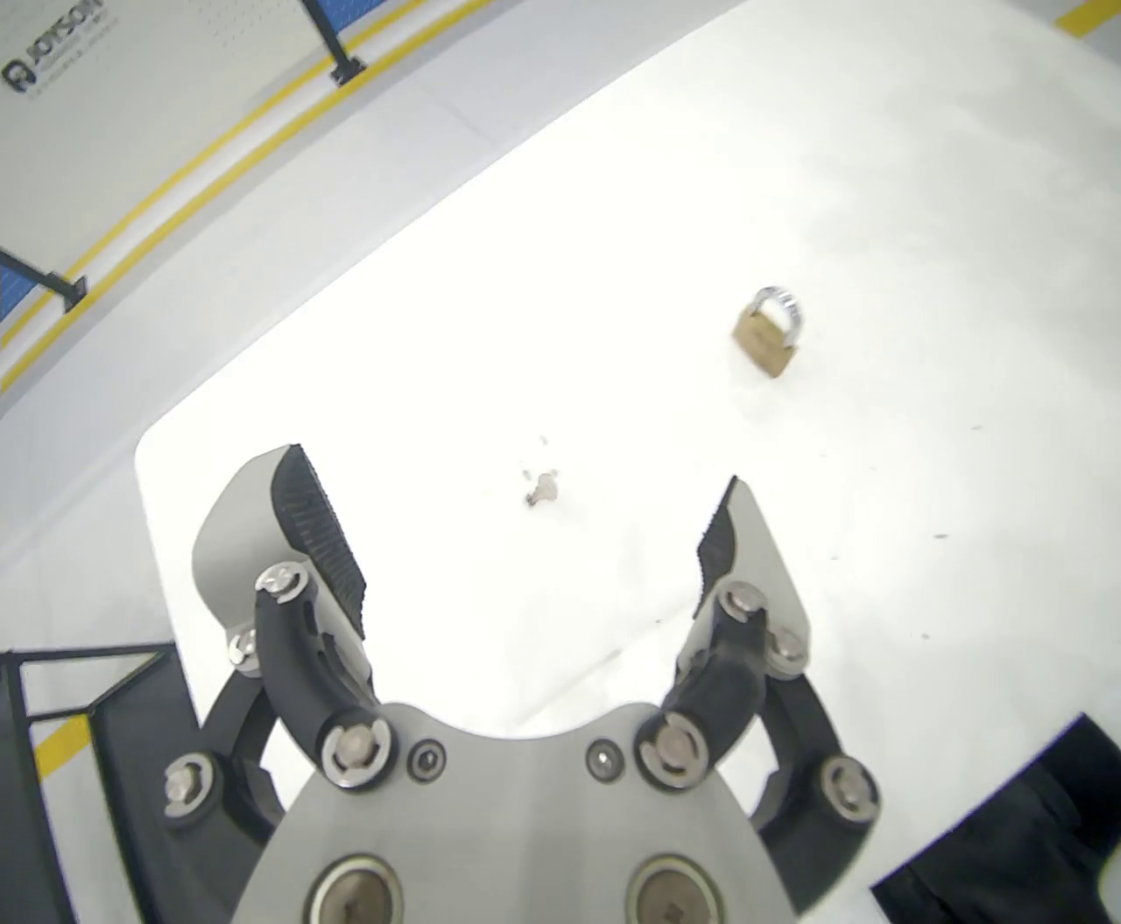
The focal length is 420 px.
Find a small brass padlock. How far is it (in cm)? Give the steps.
Location: (764, 341)
Endpoints: (750, 356), (796, 300)
Span in the image = sqrt((796 - 750)**2 + (356 - 300)**2) = 72 px
Real span ~ 4.8 cm
Distance = focal length * real span / span in the image = 420 * 4.8 / 72 = 28.0 cm
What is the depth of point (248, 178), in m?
1.471
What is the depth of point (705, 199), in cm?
33.9
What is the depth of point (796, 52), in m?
0.360
